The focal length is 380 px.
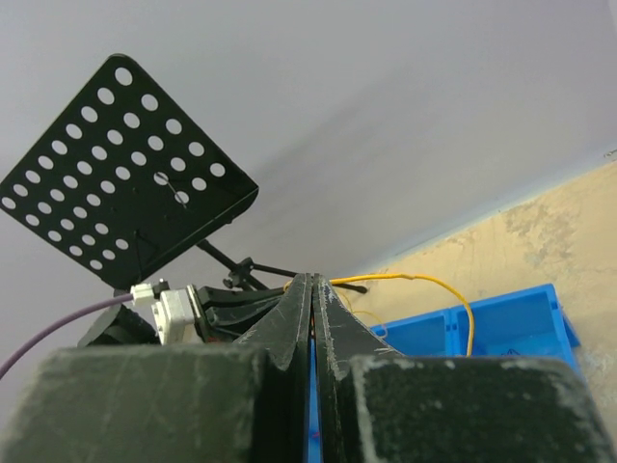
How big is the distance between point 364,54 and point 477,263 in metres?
0.46

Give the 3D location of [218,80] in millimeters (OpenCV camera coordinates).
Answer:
(-187, -299, 720)

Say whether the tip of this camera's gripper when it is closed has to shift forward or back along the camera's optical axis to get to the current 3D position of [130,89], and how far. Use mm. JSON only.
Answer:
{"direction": "forward", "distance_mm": 356}

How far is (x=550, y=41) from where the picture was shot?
2.037ft

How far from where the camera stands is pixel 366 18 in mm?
626

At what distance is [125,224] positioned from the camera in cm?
65.2

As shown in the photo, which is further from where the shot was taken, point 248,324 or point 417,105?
point 417,105

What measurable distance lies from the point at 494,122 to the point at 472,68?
11.8 centimetres

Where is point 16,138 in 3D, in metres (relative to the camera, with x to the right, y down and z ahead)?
(-0.675, -0.223, 0.845)

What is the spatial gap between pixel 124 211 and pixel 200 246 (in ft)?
0.47

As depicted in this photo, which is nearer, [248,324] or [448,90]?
[248,324]

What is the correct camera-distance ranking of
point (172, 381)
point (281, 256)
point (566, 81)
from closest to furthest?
point (172, 381) → point (566, 81) → point (281, 256)

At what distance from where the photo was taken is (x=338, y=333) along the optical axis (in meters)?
0.09

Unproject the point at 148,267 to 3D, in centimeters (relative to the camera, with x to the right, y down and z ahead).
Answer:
(-30.9, 5.6, 69.9)

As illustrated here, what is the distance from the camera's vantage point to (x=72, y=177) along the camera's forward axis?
1.971ft

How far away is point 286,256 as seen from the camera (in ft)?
3.33

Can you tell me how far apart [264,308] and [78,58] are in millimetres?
634

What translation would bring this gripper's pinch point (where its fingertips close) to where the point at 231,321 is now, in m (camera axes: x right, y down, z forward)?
(-0.093, 0.076, 0.273)

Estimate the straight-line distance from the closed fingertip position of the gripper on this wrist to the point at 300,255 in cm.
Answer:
85.9

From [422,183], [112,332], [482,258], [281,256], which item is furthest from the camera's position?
[281,256]

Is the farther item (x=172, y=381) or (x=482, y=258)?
(x=482, y=258)

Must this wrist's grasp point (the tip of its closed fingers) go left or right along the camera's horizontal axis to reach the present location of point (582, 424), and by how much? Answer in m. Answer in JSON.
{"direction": "right", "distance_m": 0.022}

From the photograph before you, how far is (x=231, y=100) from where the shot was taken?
0.74m

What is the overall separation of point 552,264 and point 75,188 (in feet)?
2.69

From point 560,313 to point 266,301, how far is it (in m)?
0.39

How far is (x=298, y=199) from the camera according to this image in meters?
0.89

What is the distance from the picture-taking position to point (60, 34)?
688mm
